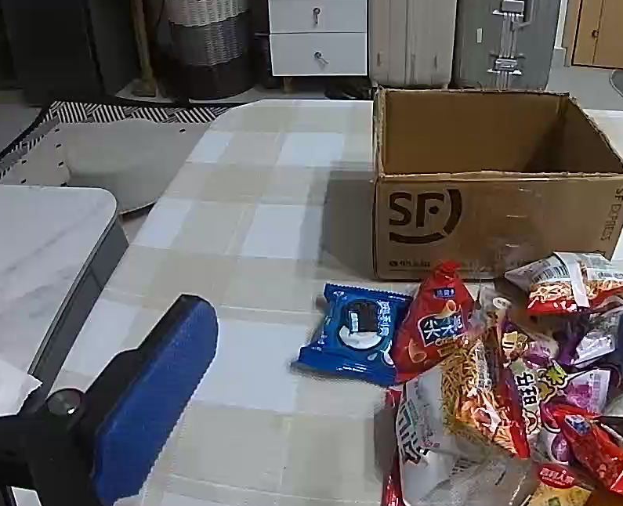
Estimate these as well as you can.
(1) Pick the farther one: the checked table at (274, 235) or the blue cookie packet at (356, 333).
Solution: The checked table.
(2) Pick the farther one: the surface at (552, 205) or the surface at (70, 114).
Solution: The surface at (70, 114).
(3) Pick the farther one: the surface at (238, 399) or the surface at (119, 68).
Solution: The surface at (119, 68).
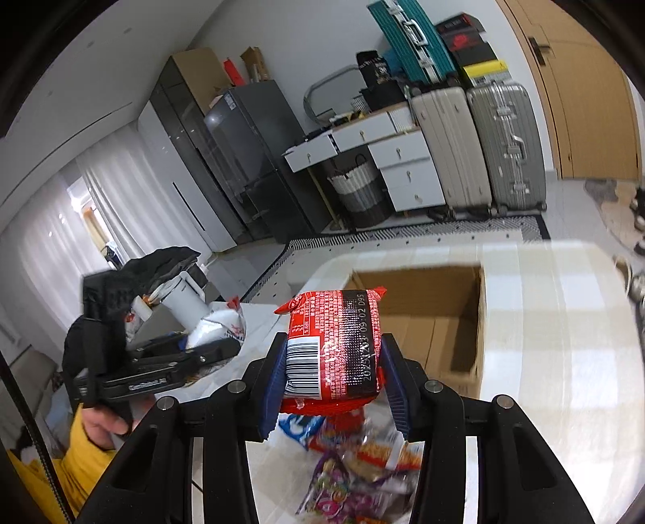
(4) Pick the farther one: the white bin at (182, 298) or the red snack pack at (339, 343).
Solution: The white bin.
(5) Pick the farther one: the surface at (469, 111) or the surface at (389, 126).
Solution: The surface at (389, 126).
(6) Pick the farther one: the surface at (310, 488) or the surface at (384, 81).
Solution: The surface at (384, 81).
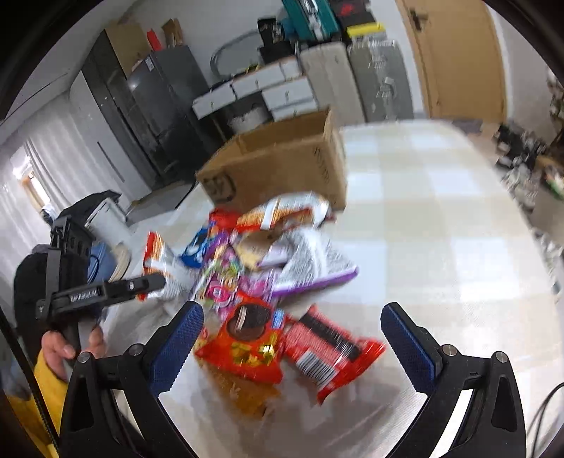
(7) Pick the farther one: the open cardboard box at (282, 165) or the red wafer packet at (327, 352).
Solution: The open cardboard box.
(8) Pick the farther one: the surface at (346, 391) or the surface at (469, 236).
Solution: The surface at (469, 236).
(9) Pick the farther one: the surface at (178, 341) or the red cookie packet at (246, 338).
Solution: The red cookie packet at (246, 338).
